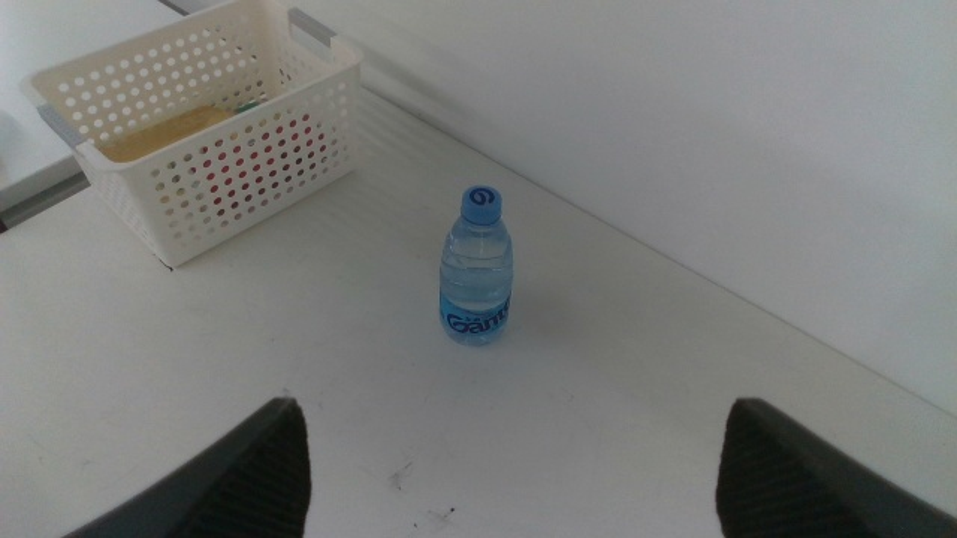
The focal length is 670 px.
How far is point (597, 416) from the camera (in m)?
0.585
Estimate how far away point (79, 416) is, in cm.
54.9
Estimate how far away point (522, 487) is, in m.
0.536
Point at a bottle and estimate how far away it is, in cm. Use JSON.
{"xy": [476, 251], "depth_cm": 54.2}
